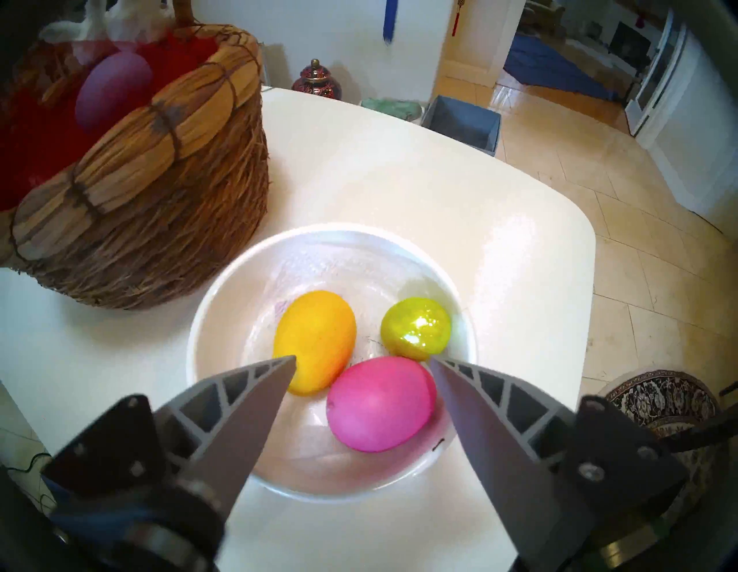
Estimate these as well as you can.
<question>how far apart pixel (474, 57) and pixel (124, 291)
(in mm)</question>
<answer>about 2794 millimeters</answer>
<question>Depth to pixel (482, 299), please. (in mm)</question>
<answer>about 208 millimeters</answer>
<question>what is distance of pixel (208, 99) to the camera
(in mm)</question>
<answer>about 114 millimeters</answer>
